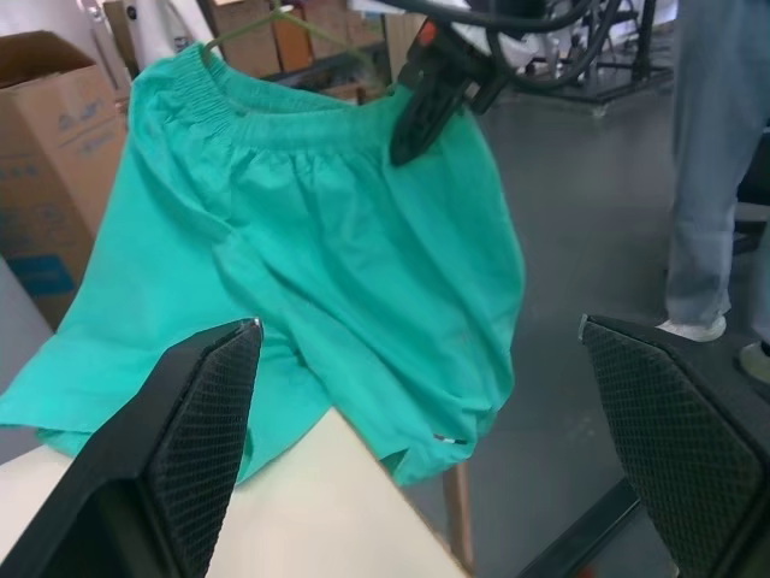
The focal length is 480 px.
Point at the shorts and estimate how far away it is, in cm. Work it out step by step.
Location: (326, 264)
Opposite edges: (95, 242), (514, 330)
Size in pixels = sqrt((514 - 95)^2 + (330 - 242)^2) = 428 px
True size ≈ 34.5 cm
Distance = focal length * true size / size in pixels = 480 * 34.5 / 428 = 38.7 cm
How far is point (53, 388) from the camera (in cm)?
32.7
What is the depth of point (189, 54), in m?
0.355
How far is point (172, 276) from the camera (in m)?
0.365
